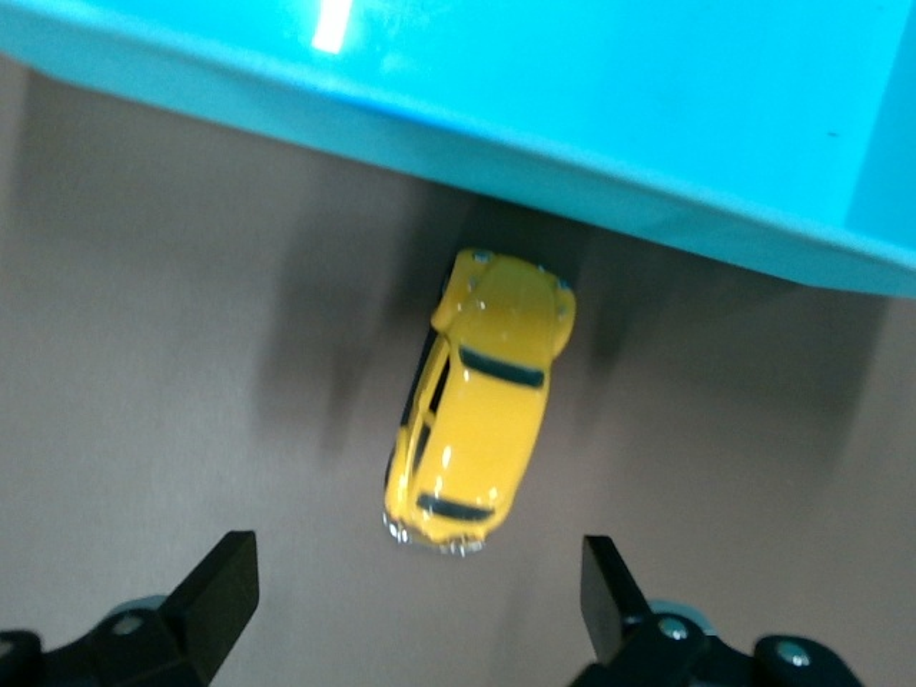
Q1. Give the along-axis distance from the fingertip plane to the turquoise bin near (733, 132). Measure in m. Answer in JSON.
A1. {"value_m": 0.075}

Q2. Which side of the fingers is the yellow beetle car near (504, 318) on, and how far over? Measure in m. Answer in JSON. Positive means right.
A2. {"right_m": 0.025}

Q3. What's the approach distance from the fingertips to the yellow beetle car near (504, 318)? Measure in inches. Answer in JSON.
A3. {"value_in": 1.2}

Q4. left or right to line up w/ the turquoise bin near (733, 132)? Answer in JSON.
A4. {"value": "right"}

